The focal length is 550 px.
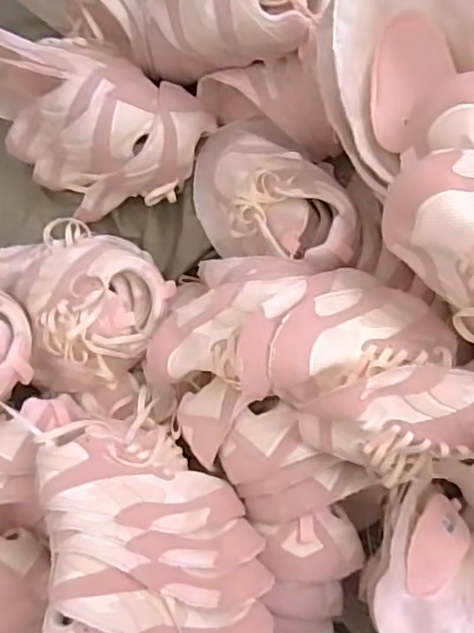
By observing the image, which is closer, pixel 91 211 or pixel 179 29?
pixel 179 29

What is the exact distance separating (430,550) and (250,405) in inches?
10.83

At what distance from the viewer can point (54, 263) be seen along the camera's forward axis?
2.263ft

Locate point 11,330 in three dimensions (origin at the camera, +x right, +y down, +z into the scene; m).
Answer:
(-0.261, 0.017, 0.670)

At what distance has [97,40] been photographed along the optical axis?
0.76 meters

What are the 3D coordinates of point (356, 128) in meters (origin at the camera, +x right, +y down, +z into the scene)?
(0.118, -0.184, 0.543)

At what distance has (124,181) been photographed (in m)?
0.74

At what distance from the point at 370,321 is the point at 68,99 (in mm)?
480

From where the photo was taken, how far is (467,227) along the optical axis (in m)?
0.45

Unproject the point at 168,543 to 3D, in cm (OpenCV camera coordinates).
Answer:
(-6.9, 23.3, 56.9)

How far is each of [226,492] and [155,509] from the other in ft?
0.28

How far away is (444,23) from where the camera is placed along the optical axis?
0.50 m

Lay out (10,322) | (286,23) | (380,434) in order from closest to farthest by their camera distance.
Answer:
(380,434) < (286,23) < (10,322)

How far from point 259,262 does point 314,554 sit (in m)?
0.33

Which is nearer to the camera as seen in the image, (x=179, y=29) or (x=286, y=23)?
(x=286, y=23)

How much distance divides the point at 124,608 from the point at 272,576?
0.15 metres

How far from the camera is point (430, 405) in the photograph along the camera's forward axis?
1.700 feet

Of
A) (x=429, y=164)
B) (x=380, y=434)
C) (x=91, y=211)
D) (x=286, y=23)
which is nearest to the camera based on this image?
(x=429, y=164)

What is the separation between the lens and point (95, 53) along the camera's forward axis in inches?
30.11

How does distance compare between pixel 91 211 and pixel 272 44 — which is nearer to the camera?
pixel 272 44

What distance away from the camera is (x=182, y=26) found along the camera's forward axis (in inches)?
26.58

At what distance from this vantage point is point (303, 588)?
61.1cm

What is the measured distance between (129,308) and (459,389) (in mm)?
387
